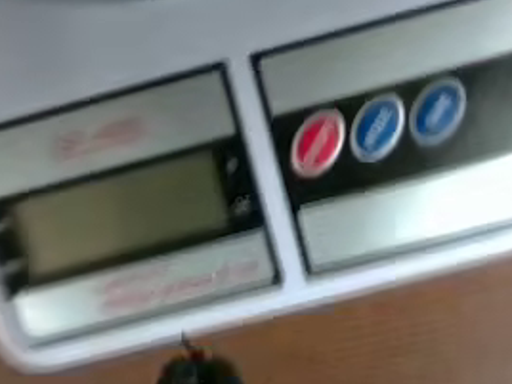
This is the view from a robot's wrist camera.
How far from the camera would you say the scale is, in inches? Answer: About 5.9 inches
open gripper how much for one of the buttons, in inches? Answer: About 0.5 inches
